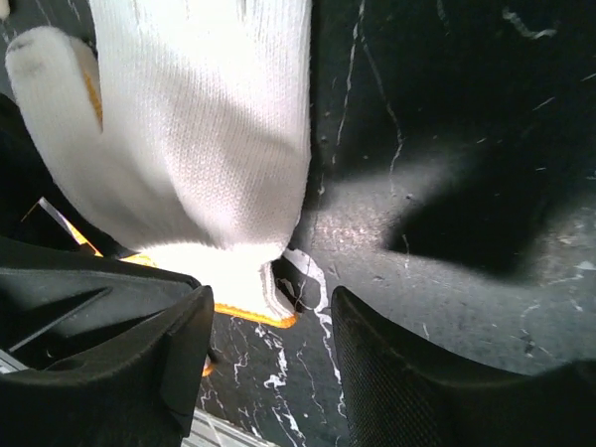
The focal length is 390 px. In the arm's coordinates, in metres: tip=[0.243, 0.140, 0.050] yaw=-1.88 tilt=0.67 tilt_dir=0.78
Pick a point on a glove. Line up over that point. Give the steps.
Glove: at (209, 129)
Spot straight below the gripper: (321, 249)
Gap right in the picture ≈ -0.043 m
Gap up in the picture ≈ 0.051 m
Picture right, in the arm's axes = (cos(yaw), sin(yaw)) = (cos(-1.88), sin(-1.88)) = (-0.304, -0.953)
Picture up, in the arm's axes = (-sin(yaw), cos(yaw)) = (0.953, -0.304)
Move = gap right × picture right + gap up × picture up = -0.043 × (-0.304, -0.953) + 0.051 × (0.953, -0.304) = (0.062, 0.025) m
Goal = tip + move = (0.243, 0.140) + (0.062, 0.025) = (0.305, 0.165) m
Length of the move = √(0.062² + 0.025²) = 0.067 m
Already lined up (within 0.02 m)? 0.067 ≥ 0.02, so no
